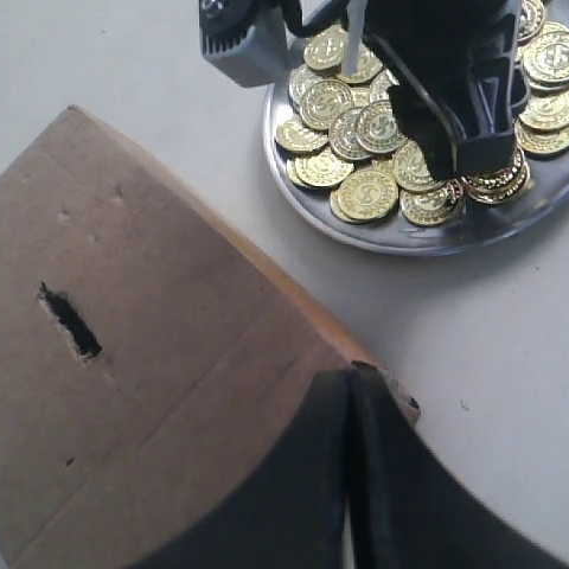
What horizontal direction, left or right, takes the coin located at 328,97 to the plate located at 560,177 in this picture? Return JSON.
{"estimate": "right"}

Would the coin be too wide to fit between fingers spread 2 cm apart? Return JSON.
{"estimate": true}

